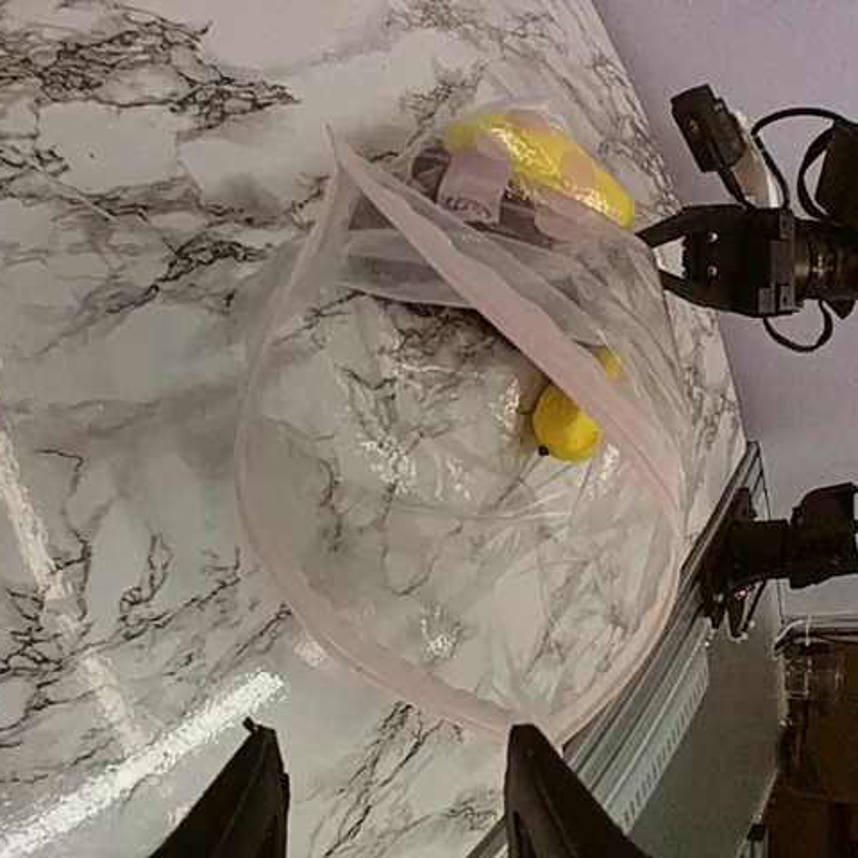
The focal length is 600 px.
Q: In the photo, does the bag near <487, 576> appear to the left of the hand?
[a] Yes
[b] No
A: [b] No
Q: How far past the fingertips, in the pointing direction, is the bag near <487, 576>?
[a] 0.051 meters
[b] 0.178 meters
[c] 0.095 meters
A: [b] 0.178 meters
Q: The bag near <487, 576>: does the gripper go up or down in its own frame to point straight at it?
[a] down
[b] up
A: [a] down
